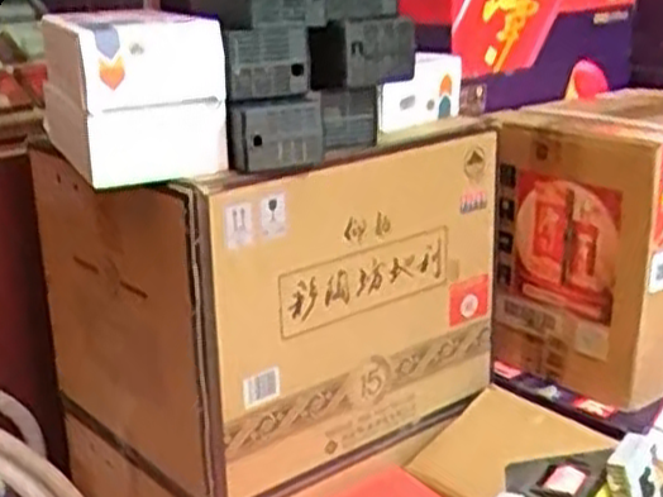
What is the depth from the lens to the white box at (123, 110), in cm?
81.1
